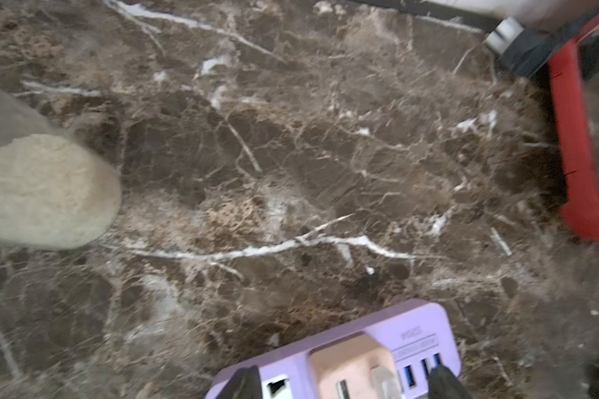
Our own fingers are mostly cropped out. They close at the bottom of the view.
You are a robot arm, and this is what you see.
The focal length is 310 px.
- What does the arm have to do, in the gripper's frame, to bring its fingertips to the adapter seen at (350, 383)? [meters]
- Right: 0.005 m, down: 0.049 m, forward: 0.035 m.
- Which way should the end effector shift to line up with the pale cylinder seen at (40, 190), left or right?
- Left.
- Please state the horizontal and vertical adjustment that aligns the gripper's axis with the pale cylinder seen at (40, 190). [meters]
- Left: 0.139 m, up: 0.030 m.
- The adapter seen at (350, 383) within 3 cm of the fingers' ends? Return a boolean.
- False
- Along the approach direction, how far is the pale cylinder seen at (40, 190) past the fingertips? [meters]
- Approx. 0.070 m.
